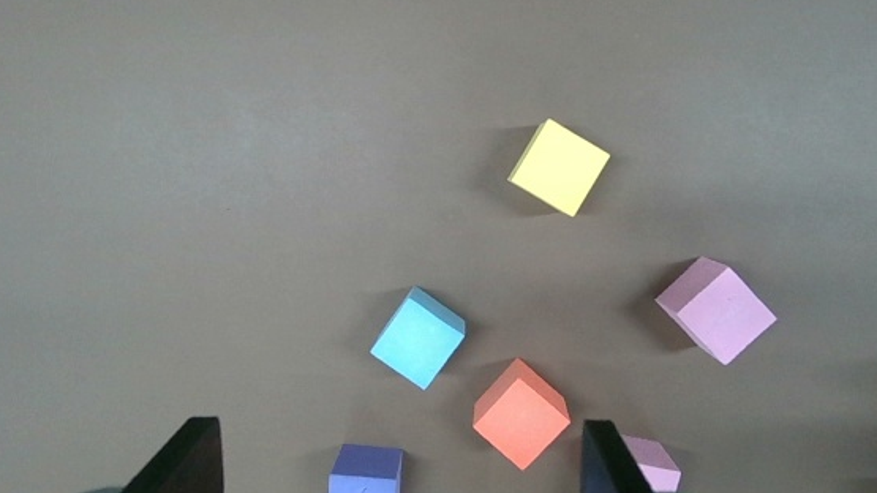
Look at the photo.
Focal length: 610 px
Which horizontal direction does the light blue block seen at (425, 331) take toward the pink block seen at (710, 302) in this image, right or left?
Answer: right
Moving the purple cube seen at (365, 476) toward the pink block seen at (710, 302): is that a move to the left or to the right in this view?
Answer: right
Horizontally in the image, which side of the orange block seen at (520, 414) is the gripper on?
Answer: left
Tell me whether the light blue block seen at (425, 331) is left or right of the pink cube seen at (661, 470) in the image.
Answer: left
